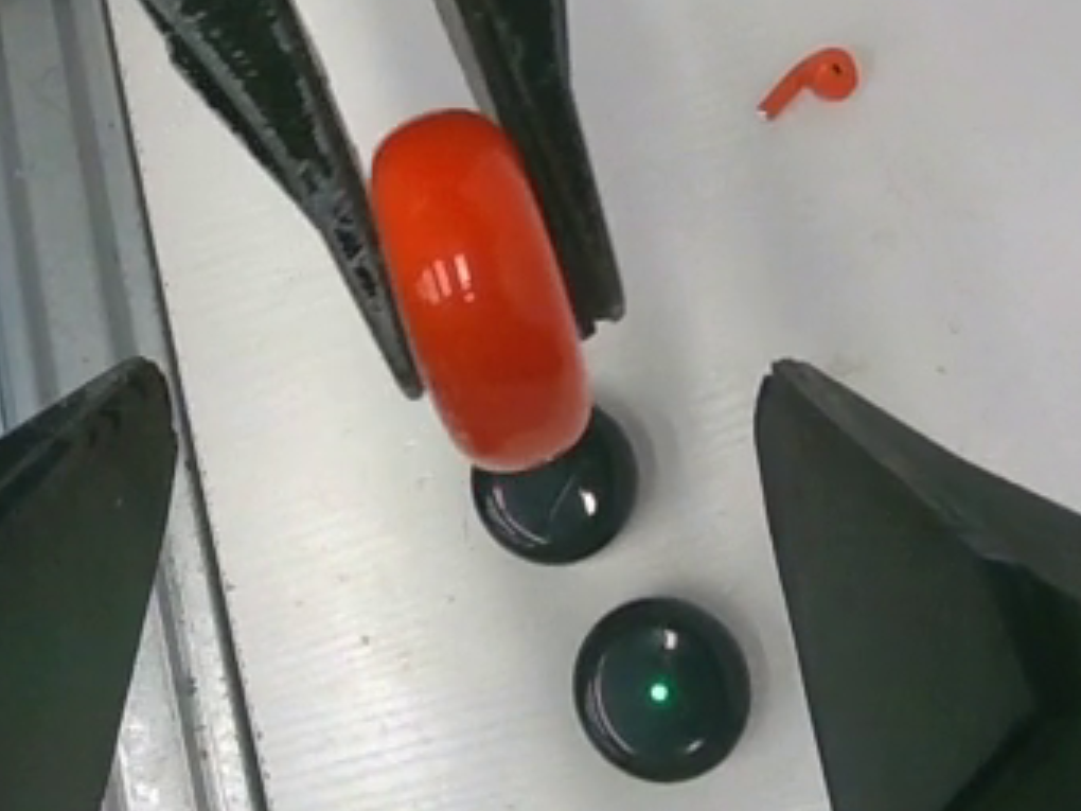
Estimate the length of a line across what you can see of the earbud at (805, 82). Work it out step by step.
Real span ~ 2.8 cm
Endpoints: (767, 93), (856, 68)
Span in the image = sqrt((856 - 767)**2 + (93 - 68)**2) = 92 px
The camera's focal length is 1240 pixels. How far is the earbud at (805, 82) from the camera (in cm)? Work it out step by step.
Distance = focal length * real span / span in the image = 1240 * 2.8 / 92 = 37.7 cm
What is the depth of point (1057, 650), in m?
0.075
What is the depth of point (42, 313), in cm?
43.0
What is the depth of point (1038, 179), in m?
0.369
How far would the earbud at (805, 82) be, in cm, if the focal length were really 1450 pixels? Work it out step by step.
Distance = focal length * real span / span in the image = 1450 * 2.8 / 92 = 44.1 cm
